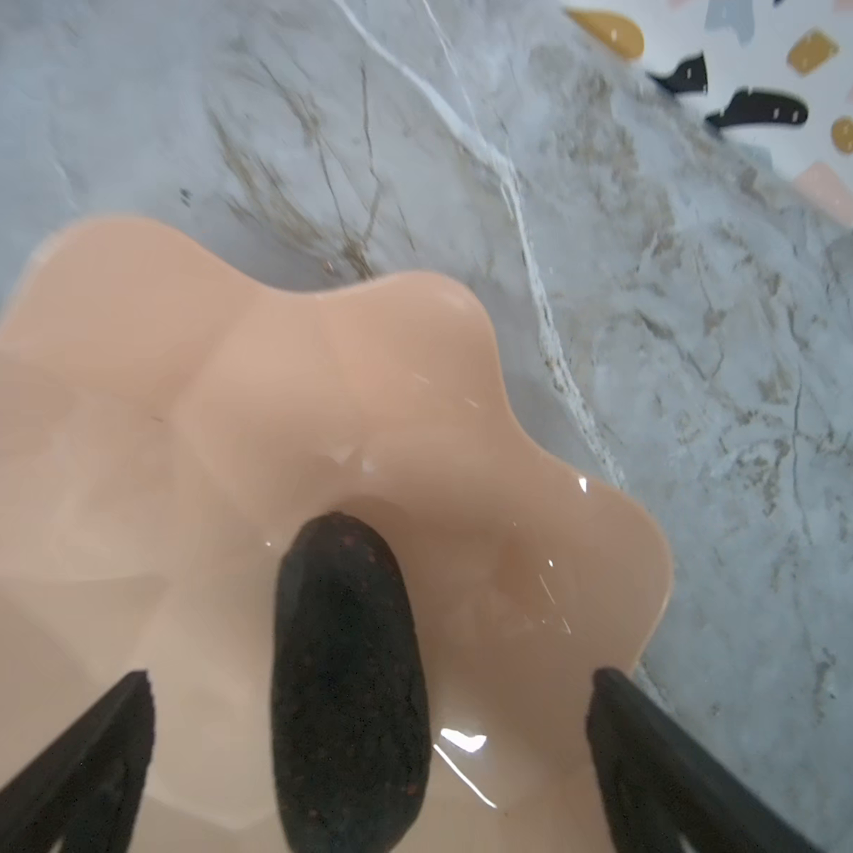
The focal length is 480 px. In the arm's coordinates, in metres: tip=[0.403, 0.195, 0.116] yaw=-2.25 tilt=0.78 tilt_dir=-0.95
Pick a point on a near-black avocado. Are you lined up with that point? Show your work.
Near-black avocado: at (343, 665)
Where the gripper would land, going straight down: (329, 655)
Gap right in the image ≈ 0.004 m
Gap up in the image ≈ -0.003 m
Image right, in the arm's axes = (cos(yaw), sin(yaw)) = (cos(-2.25), sin(-2.25)) = (-0.628, -0.778)
Image up, in the arm's axes = (-sin(yaw), cos(yaw)) = (0.778, -0.628)
Move = gap right · image right + gap up · image up = 0.004 · (-0.628, -0.778) + (-0.003) · (0.778, -0.628) = (-0.005, -0.001) m
Goal = tip + move = (0.403, 0.195) + (-0.005, -0.001) = (0.398, 0.194) m
Distance to move = √((-0.005)² + (-0.001)²) = 0.005 m
Lined up (within 0.02 m)? 0.005 < 0.02, so yes
